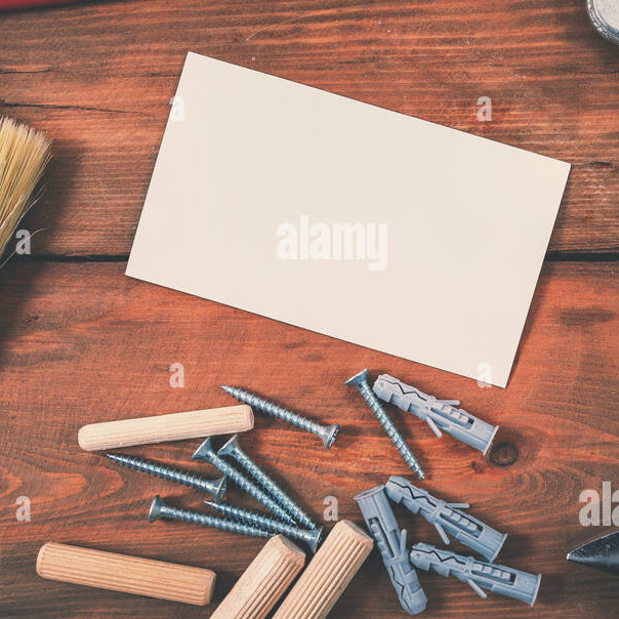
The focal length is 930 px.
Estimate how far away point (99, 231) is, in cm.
21.6
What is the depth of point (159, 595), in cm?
20.8
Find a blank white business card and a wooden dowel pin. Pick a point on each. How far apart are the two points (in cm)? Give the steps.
Blank white business card: pixel (348, 217), depth ~ 21.4 cm
Wooden dowel pin: pixel (167, 427), depth ~ 20.7 cm
Gap across the image ~ 6.2 cm
Depth gap = 21.4 - 20.7 = 0.7 cm
Total distance = sqrt(gap across the image**2 + depth gap**2) = sqrt(6.2**2 + 0.7**2) = 6.2 cm
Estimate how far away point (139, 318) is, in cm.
21.5
